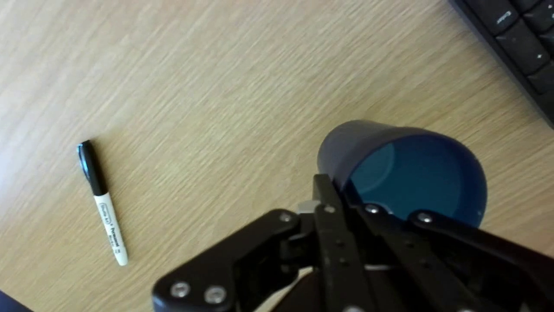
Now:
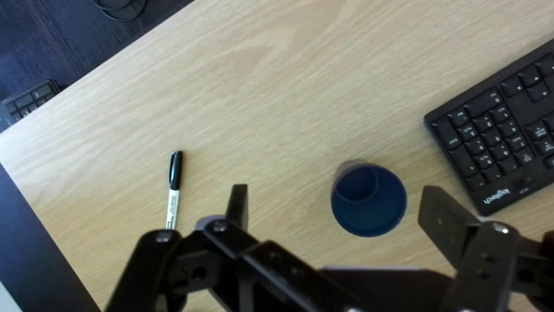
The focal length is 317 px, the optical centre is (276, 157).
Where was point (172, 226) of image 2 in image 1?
[117, 239]
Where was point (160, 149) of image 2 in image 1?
[61, 145]
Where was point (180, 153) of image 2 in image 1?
[88, 144]
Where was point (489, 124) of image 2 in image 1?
out of view
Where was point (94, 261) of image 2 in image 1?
[48, 296]
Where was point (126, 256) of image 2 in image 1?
[81, 284]
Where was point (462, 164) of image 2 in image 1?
[522, 53]
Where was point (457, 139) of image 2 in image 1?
[510, 12]
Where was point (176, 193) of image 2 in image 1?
[105, 198]
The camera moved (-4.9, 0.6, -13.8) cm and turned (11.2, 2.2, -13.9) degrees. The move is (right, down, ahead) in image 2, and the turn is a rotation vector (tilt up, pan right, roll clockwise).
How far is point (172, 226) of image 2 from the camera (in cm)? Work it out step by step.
In image 1: (117, 239)
Lens distortion: small
Corrected for the turn = (117, 239) rotated by (-11.2, -2.2, 13.9) degrees = (67, 264)
Disparity in x = 67 - 172 = -105 px
Pixels from centre = 67 - 276 = -209 px
Depth = (focal length * move right - pixels from centre * move ahead) / disparity = (317 * (-4.9) - (-209) * (-13.8)) / (-105) = (-1553.3 - 2884.2) / (-105) = -4437.5 / (-105) = 42.3 cm
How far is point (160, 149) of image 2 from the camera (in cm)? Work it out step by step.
In image 1: (61, 145)
Lens distortion: small
Corrected for the turn = (61, 145) rotated by (-11.2, -2.2, 13.9) degrees = (46, 153)
Disparity in x = 46 - 160 = -114 px
Pixels from centre = 46 - 276 = -230 px
Depth = (focal length * move right - pixels from centre * move ahead) / disparity = (317 * (-4.9) - (-230) * (-13.8)) / (-114) = (-1553.3 - 3174) / (-114) = -4727.3 / (-114) = 41.5 cm
